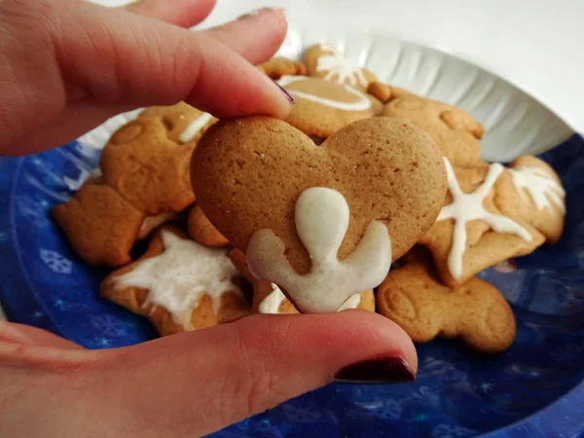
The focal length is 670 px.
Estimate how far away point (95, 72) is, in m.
0.164
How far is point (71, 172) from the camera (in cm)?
24.6
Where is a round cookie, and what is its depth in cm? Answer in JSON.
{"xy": [326, 105], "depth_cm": 24.4}
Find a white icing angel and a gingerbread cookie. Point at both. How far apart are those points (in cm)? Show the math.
White icing angel: at (323, 254), depth: about 14.8 cm
Gingerbread cookie: at (319, 201), depth: about 14.9 cm
Offset across the image: about 1.2 cm
Depth offset = 14.9 - 14.8 = 0.1 cm
Distance = sqrt(offset across the image^2 + depth offset^2) = sqrt(1.2^2 + 0.1^2) = 1.2 cm
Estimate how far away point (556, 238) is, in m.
0.241
